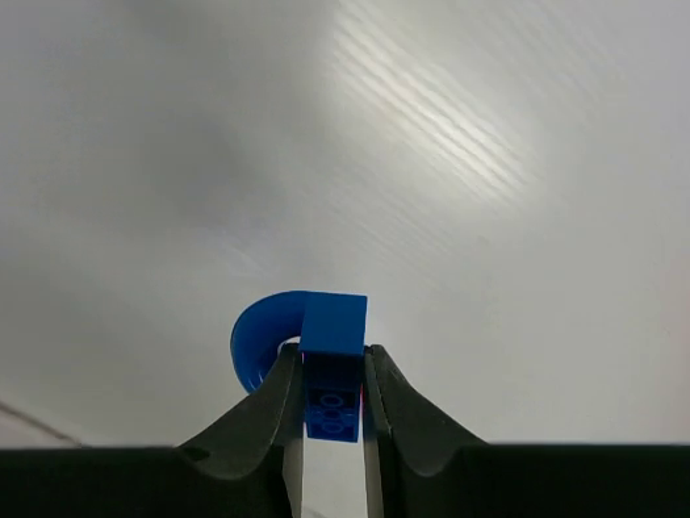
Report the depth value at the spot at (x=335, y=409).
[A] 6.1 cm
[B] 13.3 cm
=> B
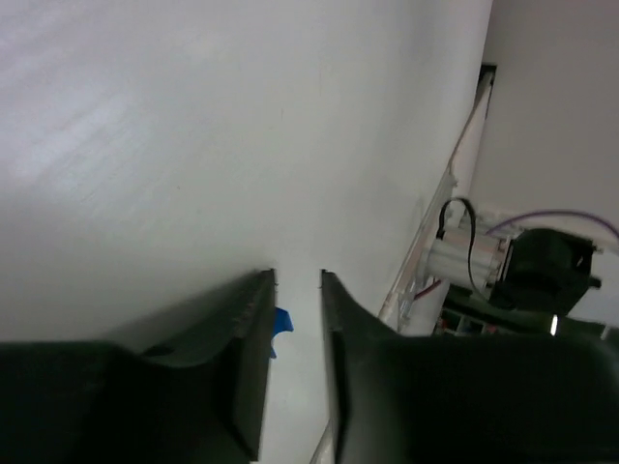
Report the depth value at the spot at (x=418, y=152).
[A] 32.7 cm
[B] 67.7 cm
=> A
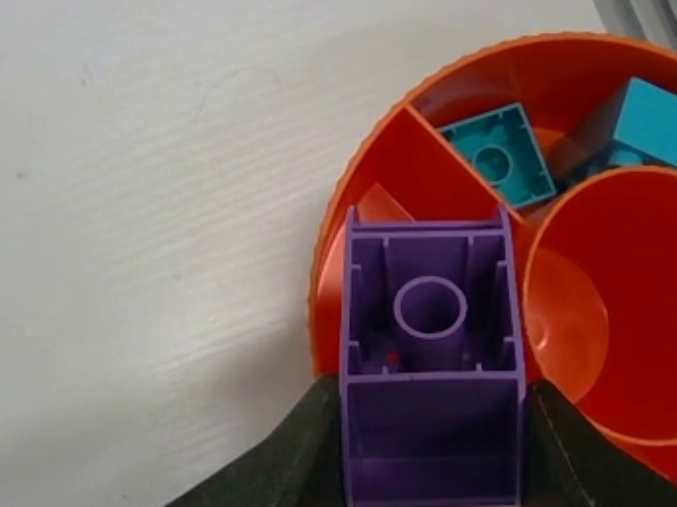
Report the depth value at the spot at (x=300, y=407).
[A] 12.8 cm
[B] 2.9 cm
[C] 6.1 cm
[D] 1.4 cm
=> A
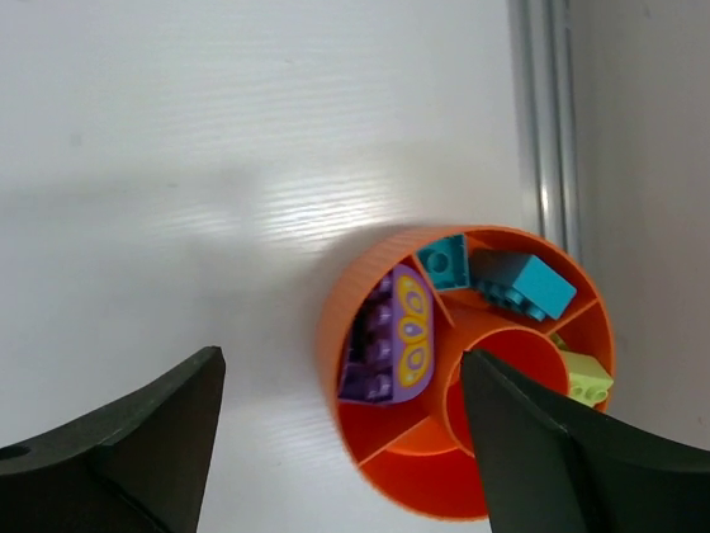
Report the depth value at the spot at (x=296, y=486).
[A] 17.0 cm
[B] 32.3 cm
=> B
